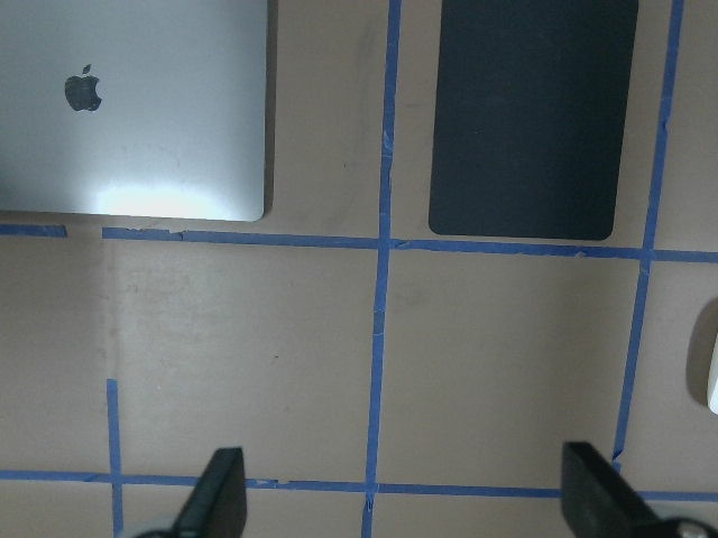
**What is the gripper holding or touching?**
Nothing that can be seen.

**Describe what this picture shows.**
A silver laptop with an Apple logo and a dark flat rectangular object lie on a beige surface marked with a grid of blue tape, with two dark gripper fingers at the bottom edge and part of a white object at the right edge.

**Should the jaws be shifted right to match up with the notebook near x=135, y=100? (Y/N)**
N

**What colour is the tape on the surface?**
The tape is blue.

